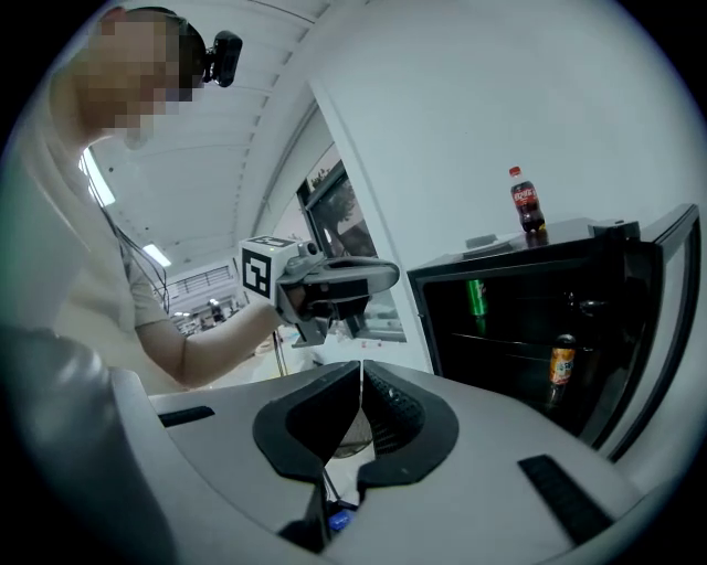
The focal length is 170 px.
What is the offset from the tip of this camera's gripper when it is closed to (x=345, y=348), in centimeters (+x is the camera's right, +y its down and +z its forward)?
(-14.3, 59.5, 144.0)

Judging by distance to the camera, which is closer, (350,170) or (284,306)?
(284,306)

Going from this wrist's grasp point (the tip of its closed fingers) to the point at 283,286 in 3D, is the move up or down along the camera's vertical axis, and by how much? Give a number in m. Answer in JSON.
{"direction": "up", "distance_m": 0.048}

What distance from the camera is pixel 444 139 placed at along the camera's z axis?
45.7 cm

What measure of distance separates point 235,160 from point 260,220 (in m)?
1.11

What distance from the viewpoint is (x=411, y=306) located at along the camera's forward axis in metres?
0.80

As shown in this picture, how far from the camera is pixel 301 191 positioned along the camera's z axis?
1555 mm

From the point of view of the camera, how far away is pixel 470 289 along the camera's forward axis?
1.239ft

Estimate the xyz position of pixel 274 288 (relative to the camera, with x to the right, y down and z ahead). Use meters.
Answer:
(-0.093, 0.008, 0.168)

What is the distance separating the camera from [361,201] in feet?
2.62

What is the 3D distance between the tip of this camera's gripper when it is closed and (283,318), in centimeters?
11.6

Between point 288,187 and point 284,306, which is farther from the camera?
point 288,187

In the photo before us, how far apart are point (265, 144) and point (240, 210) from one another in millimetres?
1465

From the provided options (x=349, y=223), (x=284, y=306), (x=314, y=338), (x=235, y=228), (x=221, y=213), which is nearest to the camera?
(x=284, y=306)

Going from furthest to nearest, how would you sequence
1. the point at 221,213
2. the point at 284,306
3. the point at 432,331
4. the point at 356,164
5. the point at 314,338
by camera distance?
the point at 221,213, the point at 356,164, the point at 432,331, the point at 314,338, the point at 284,306

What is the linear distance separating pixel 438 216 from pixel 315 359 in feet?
6.00

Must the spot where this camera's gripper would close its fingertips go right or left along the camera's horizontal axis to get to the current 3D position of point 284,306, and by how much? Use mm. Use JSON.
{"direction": "left", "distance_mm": 78}

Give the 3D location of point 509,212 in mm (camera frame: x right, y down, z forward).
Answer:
(480, -223, 409)

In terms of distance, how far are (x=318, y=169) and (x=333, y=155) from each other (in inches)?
8.38

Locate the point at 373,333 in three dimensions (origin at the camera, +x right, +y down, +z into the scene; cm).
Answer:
(12.6, 50.2, 154.8)

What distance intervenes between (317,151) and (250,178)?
1.27m

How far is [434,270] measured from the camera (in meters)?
0.31

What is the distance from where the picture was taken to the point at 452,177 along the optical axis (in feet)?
1.63

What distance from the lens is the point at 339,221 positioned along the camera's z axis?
139.7 centimetres

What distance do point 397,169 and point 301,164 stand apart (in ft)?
4.04

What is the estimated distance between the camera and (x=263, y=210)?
2283mm

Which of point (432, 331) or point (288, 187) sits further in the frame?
point (288, 187)
